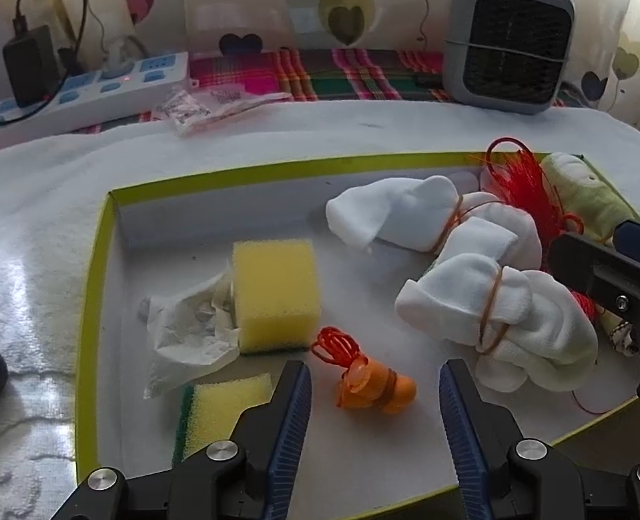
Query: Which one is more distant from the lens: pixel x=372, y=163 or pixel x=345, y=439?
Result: Pixel x=372, y=163.
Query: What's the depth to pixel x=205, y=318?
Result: 153 millimetres.
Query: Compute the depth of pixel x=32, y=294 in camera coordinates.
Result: 171 millimetres.
